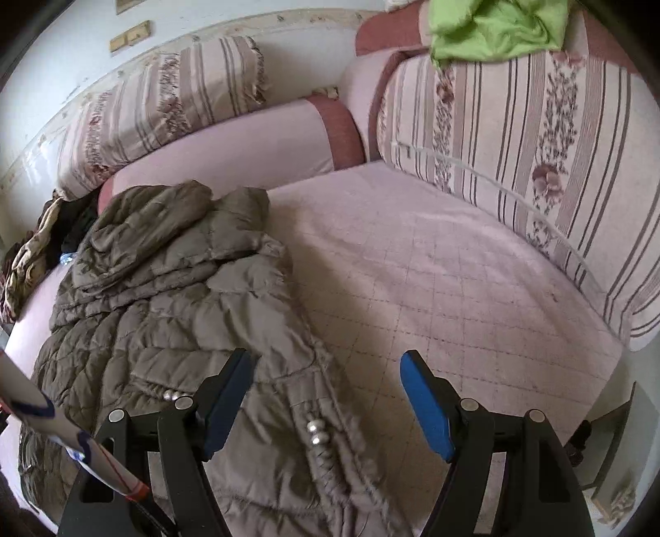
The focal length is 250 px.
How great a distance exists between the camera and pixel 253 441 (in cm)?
14.2

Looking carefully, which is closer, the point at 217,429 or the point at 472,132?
the point at 217,429

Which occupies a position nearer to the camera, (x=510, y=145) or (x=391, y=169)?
(x=510, y=145)

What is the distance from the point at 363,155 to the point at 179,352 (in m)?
0.65

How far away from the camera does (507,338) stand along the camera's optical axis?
180 mm

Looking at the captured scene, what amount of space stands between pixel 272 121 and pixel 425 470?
0.73 metres

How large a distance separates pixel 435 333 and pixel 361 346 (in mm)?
66

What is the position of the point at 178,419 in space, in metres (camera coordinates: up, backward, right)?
(-0.041, -0.060, -0.046)

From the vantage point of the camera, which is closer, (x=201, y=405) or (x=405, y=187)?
(x=201, y=405)

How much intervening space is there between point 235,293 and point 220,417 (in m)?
0.20

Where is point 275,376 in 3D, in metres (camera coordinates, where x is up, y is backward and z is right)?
(-0.070, -0.182, -0.039)

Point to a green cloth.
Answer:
(495,29)

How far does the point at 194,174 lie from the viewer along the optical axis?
1.773 feet

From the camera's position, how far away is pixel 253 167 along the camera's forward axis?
1.887 feet

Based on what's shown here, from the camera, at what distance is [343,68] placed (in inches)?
26.39

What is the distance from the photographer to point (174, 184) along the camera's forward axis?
0.53 metres

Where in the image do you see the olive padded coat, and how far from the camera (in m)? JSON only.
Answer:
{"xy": [173, 313], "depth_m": 0.247}

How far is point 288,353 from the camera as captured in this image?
0.19 meters

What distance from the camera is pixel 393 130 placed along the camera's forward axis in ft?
1.74
